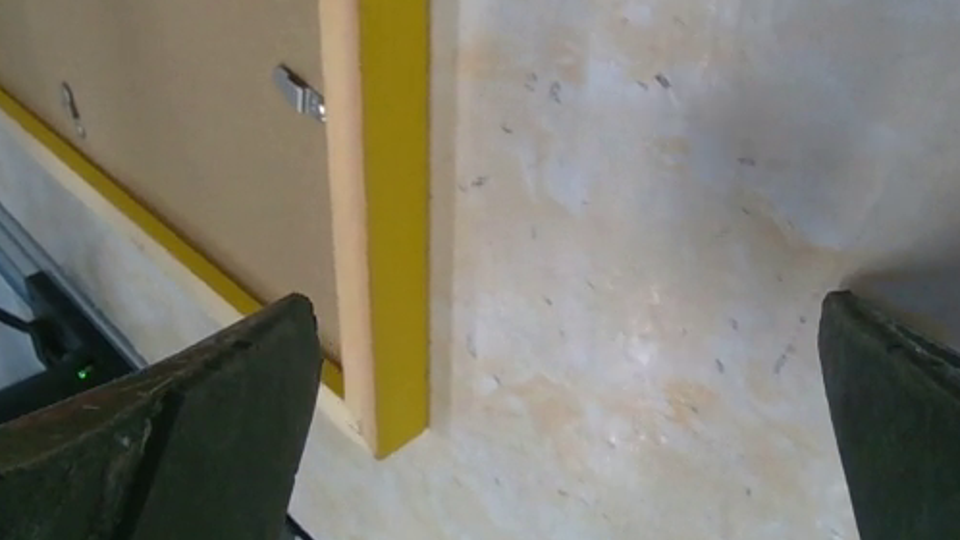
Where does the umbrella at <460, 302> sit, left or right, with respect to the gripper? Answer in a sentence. I can't find the umbrella in this picture.
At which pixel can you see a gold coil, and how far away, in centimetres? I'd need a view that shows the gold coil, and this one doesn't.
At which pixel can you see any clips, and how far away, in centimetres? <297, 89>, 23.4 cm
